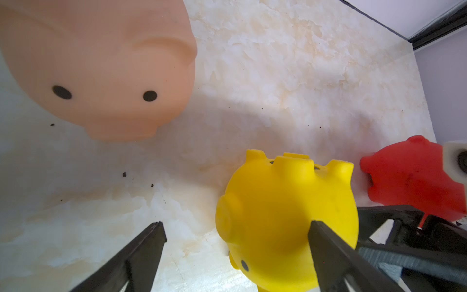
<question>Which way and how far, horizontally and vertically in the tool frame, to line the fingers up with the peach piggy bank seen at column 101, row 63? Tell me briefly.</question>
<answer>You'd move 6.4 cm left and 8.3 cm up.</answer>
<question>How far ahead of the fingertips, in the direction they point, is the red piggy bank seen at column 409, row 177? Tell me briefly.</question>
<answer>11.7 cm from the fingertips.</answer>
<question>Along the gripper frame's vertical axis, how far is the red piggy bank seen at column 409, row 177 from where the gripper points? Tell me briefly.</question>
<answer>Shift 5.7 cm down.</answer>
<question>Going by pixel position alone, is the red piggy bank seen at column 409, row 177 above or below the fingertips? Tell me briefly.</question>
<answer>The red piggy bank seen at column 409, row 177 appears above the fingertips in the image.</answer>
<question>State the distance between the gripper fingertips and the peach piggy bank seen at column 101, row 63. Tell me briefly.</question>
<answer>10.7 cm from the fingertips.</answer>
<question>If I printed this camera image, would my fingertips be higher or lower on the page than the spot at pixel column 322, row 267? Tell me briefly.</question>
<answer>The fingertips are higher in the camera image.</answer>
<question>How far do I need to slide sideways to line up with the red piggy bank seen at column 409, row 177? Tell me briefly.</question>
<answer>24.2 cm right, approximately.</answer>
